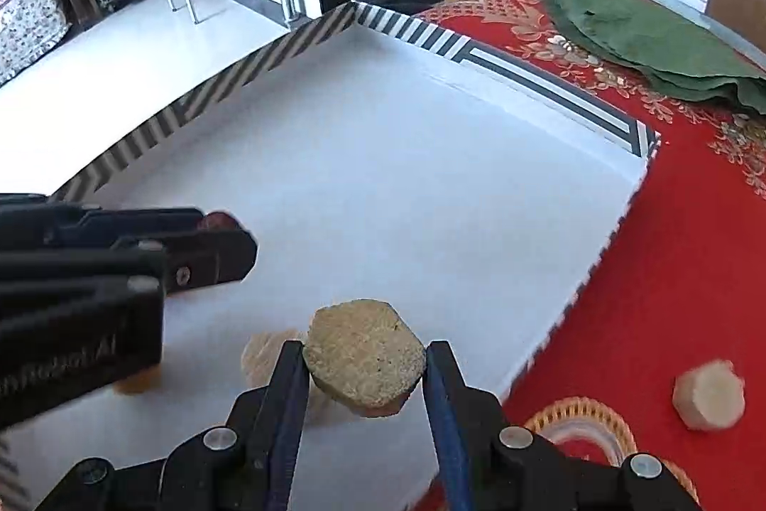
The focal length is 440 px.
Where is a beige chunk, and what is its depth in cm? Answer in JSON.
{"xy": [365, 365], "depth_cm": 11.3}
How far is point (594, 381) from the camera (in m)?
0.159
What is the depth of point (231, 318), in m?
0.188
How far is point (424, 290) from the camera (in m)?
0.188
